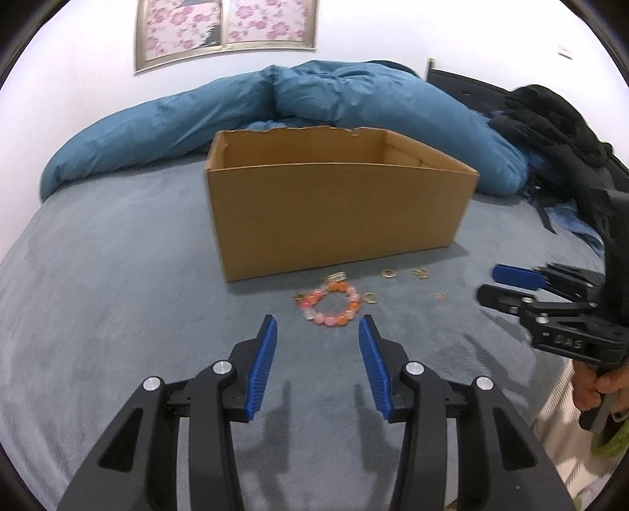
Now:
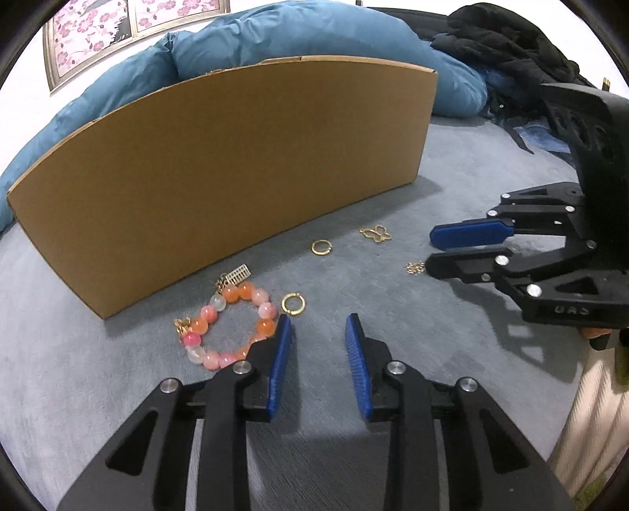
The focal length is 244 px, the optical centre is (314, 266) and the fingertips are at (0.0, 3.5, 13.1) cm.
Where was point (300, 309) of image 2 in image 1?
[375, 301]
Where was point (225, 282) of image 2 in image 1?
[328, 279]
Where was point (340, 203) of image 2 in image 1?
[400, 249]
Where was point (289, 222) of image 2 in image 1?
[370, 254]
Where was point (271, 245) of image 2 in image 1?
[354, 266]
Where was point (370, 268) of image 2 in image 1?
[416, 290]
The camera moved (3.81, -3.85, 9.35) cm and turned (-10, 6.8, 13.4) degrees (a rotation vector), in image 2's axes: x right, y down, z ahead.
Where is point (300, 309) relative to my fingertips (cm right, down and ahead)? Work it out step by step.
In image 1: (375, 301)
Lens distortion: small
With the camera's turn undone = (375, 301) rotated by (10, -6.8, -13.4) degrees = (346, 247)
Parallax in y = 247 − 309 = -62 px
Pixels from centre = 247 − 266 = -19 px
Depth = (focal length × move down − pixels from centre × move ahead) / parallax = (244 × (-3.85) − (-19) × 9.35) / (-62) = (-939.4 − (-177.65)) / (-62) = -761.75 / (-62) = 12.3 cm
Right of the camera = (x − centre x) × depth / focal length = (300 − 314) × 12.3 / 244 = -0.7 cm
Down from the camera = (y − centre y) × depth / focal length = (309 − 266) × 12.3 / 244 = 2.2 cm
From the fingertips = (right, down, depth) − fingertips = (-0.7, 2.2, 12.3) − (0.0, 3.5, 13.1) = (-0.7, -1.3, -0.8) cm
Between the fingers? maybe
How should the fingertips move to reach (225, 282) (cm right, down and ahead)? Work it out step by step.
In image 1: (328, 279)
Lens distortion: small
With the camera's turn undone = (328, 279) rotated by (10, -6.8, -13.4) degrees = (297, 236)
Parallax in x = 297 − 225 = 72 px
Pixels from centre = 297 − 314 = -17 px
Depth = (focal length × move right − pixels from centre × move ahead) / parallax = (244 × 3.81 − (-17) × 9.35) / 72 = (929.64 − (-158.95)) / 72 = 1088.59 / 72 = 15.1 cm
Right of the camera ≈ -5.8 cm
Down from the camera ≈ 1.1 cm
From the fingertips = (right, down, depth) − fingertips = (-5.8, 1.1, 15.1) − (0.0, 3.5, 13.1) = (-5.8, -2.4, 2.0) cm
Between the fingers? no
